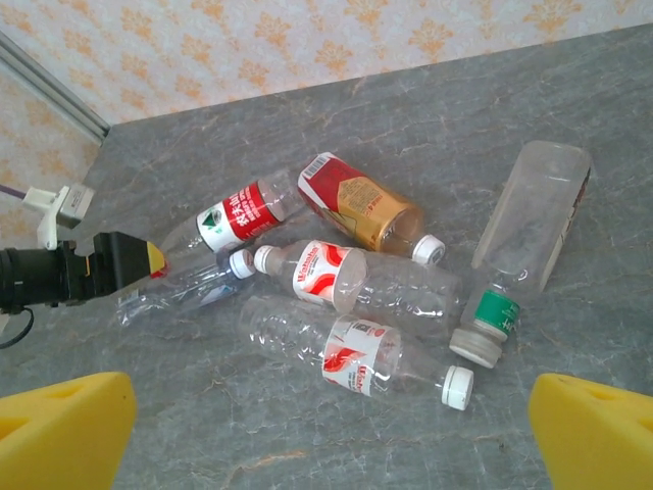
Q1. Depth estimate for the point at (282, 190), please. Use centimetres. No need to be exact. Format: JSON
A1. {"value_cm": 48}

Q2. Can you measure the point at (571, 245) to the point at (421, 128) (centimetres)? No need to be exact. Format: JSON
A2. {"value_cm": 23}

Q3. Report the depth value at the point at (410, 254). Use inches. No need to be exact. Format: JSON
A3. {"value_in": 15}

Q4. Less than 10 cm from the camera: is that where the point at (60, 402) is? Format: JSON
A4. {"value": true}

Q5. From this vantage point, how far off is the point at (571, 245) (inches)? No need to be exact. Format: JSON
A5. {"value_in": 15}

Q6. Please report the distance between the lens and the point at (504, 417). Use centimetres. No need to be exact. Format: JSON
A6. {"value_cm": 33}

